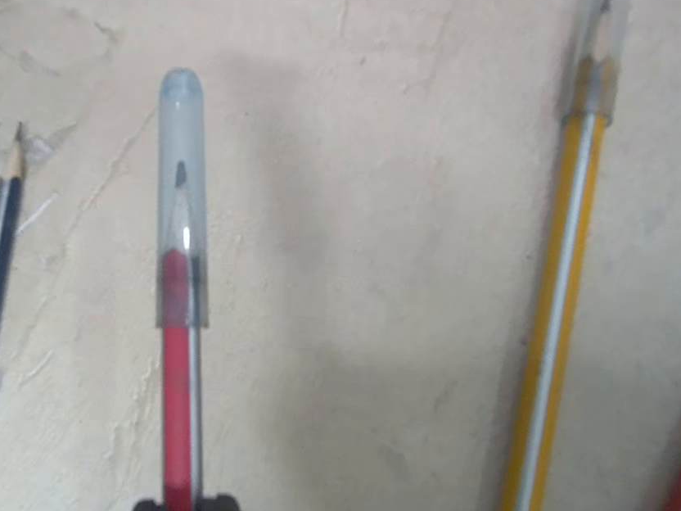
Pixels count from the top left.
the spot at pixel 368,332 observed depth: 14.5 centimeters.
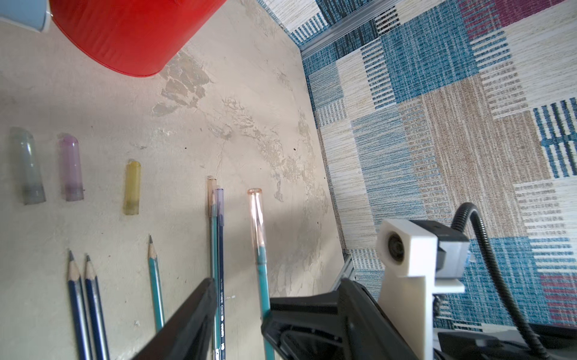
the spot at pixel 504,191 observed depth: 49.4 centimeters.
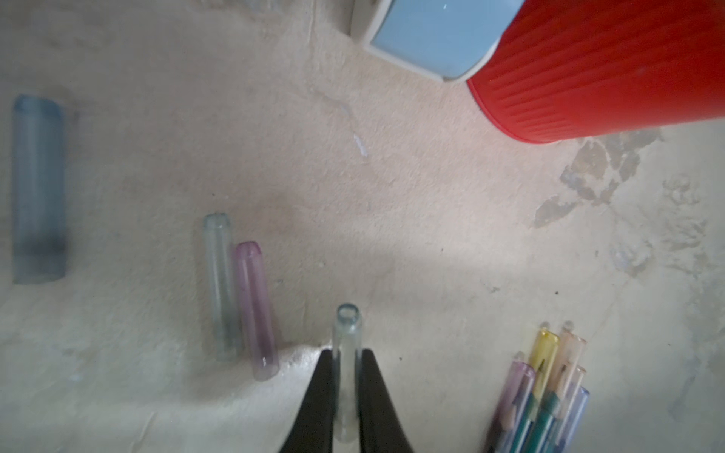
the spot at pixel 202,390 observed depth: 9.0 centimeters.
